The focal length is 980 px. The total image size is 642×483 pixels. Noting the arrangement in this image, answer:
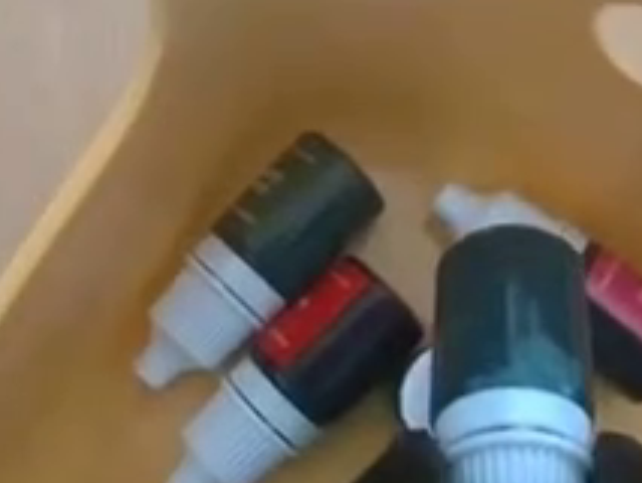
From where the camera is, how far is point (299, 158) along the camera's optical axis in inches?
6.30

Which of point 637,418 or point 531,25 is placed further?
point 637,418

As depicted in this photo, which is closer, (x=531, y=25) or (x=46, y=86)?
(x=531, y=25)

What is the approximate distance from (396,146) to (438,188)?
0.01 metres

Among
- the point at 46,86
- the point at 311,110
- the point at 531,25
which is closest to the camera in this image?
the point at 531,25

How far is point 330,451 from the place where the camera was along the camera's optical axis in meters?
0.17

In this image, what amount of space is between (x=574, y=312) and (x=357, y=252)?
0.202 ft

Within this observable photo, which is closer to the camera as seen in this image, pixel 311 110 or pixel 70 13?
pixel 311 110

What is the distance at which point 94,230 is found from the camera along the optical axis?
0.445ft

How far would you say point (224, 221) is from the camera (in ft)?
0.53

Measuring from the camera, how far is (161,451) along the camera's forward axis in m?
0.17

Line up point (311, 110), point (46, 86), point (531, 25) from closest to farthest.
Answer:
point (531, 25) < point (311, 110) < point (46, 86)

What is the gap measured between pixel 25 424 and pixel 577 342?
0.09 meters

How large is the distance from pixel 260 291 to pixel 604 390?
64 millimetres

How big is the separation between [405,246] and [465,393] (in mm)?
68

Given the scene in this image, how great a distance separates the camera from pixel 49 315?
0.450 ft

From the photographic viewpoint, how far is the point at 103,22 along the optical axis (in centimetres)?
18.6

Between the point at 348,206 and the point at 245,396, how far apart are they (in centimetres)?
3.5

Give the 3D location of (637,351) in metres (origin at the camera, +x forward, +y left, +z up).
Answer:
(0.160, -0.054, -0.019)

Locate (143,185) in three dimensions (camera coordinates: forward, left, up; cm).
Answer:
(14.0, 2.4, 0.7)

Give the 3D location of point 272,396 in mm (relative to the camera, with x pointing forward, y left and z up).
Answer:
(155, 7, -25)

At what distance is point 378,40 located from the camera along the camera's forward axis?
14.5 centimetres

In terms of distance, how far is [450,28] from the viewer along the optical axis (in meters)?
0.14
